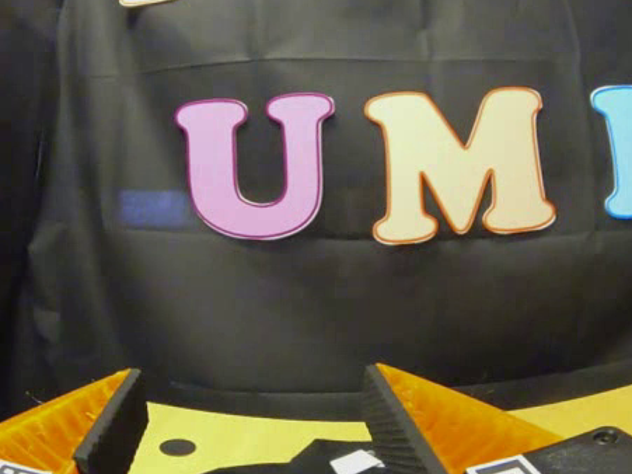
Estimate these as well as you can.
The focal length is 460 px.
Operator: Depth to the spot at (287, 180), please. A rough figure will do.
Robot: 77 centimetres
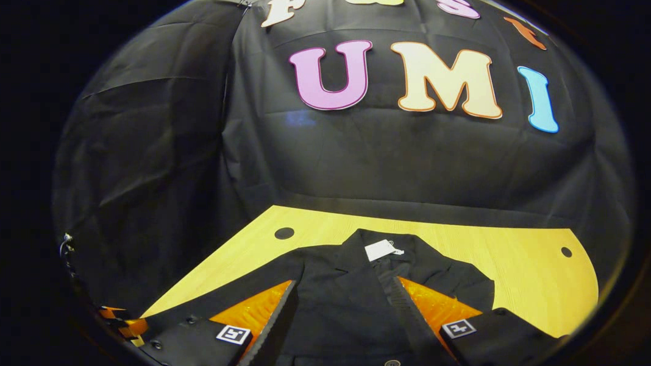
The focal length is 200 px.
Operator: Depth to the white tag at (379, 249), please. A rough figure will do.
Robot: 42 centimetres
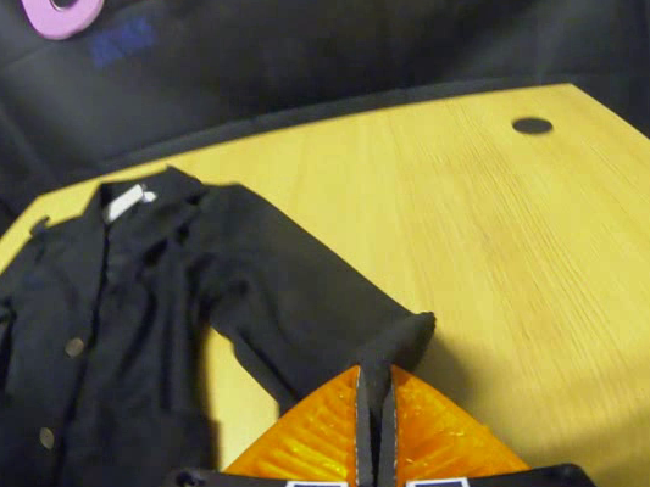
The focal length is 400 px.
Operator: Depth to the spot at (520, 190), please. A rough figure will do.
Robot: 35 centimetres
